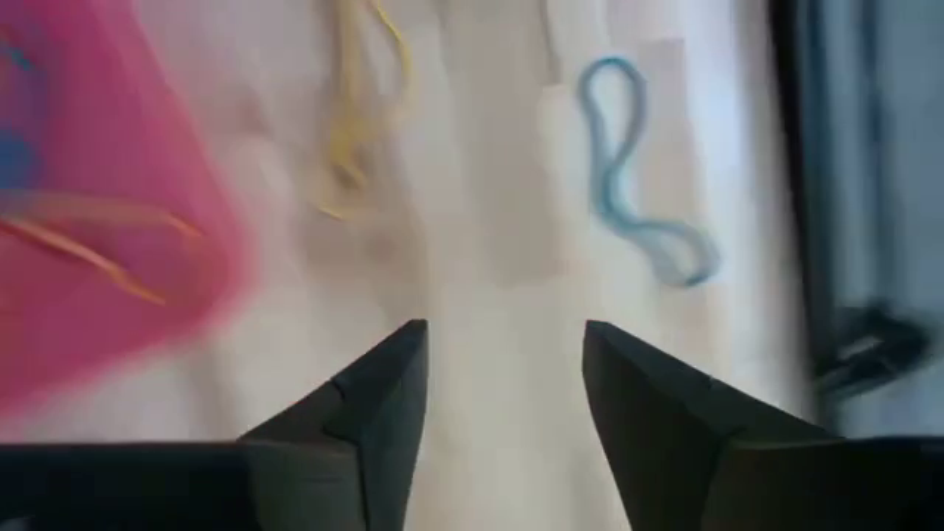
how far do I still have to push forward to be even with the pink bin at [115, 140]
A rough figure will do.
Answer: approximately 117 millimeters
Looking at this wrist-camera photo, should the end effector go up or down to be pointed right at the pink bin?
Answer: up
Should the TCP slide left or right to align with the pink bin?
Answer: left
